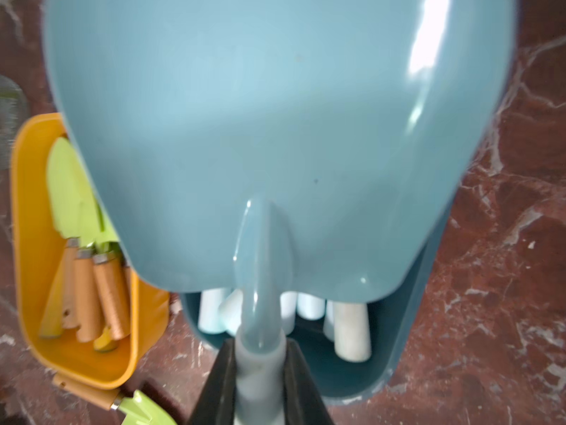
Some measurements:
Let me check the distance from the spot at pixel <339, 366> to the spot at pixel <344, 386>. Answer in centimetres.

1.5 cm

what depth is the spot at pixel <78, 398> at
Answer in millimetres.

322 mm

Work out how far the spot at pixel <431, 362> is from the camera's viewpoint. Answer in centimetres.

22.1 cm

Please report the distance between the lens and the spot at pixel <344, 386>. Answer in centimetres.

17.7 cm

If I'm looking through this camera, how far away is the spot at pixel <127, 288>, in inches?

9.6 in

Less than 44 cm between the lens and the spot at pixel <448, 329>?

yes

